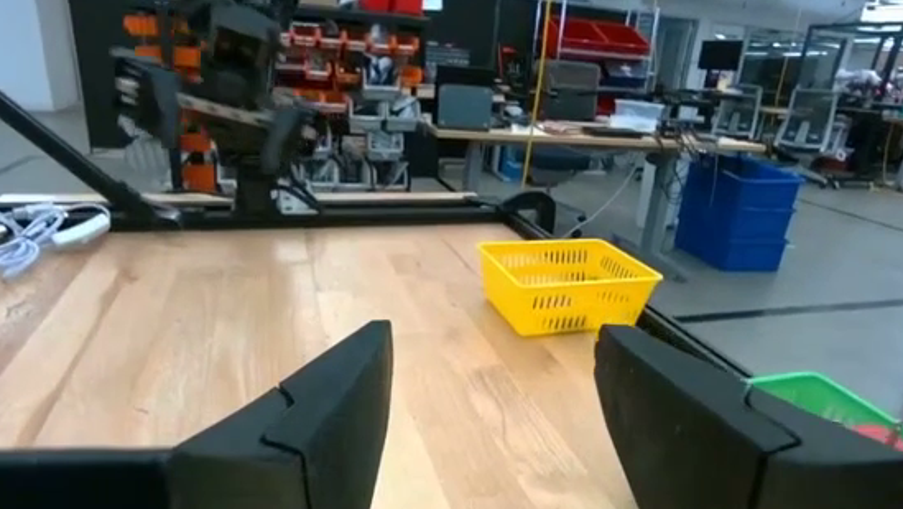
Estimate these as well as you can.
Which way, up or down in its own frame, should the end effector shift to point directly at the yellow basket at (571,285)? down
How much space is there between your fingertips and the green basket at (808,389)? 33.4cm
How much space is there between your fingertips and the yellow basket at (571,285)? 37.5cm
